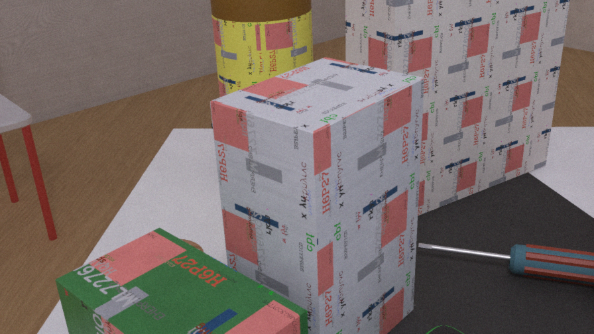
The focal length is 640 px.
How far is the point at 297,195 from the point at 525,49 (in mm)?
310

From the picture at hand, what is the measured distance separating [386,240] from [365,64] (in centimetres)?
16.9

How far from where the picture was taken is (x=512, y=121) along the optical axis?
1.840 ft

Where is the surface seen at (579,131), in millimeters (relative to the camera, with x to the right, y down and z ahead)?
(302, -38, 683)

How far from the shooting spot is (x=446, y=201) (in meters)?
0.55

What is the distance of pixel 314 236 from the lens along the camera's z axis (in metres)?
0.32

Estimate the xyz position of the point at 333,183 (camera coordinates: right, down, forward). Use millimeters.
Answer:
(18, 8, 317)

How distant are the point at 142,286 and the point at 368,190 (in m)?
0.13

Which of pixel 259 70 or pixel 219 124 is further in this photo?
pixel 259 70

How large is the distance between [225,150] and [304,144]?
61 millimetres

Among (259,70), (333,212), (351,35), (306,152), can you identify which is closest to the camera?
(306,152)

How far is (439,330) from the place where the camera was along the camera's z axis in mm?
399

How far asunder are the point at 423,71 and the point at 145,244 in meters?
0.24

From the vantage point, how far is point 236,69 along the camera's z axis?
550 mm

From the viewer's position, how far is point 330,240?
33.0 centimetres

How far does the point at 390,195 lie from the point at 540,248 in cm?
15.2

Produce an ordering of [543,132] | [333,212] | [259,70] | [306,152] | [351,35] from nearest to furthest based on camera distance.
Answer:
[306,152] → [333,212] → [351,35] → [259,70] → [543,132]

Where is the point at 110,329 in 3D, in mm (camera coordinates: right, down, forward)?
(-94, 81, 322)

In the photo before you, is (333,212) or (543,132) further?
(543,132)

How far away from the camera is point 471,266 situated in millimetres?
471

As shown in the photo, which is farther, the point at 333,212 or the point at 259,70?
the point at 259,70

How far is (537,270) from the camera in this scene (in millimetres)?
444

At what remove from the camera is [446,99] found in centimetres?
50.6
